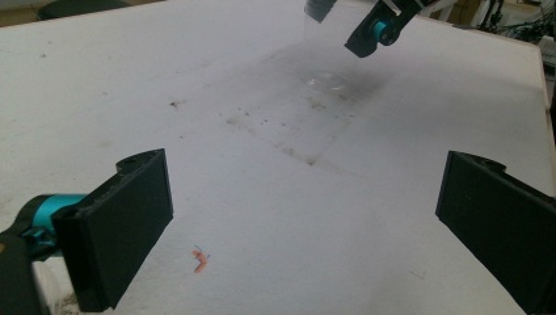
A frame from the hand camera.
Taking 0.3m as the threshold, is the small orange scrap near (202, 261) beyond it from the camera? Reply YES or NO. NO.
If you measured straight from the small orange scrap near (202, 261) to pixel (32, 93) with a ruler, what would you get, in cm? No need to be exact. roughly 20cm
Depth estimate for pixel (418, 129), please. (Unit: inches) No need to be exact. I'd estimate 9in.
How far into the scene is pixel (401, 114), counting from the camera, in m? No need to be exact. The camera is 0.25m from pixel (401, 114).
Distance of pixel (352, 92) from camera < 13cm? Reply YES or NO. NO.
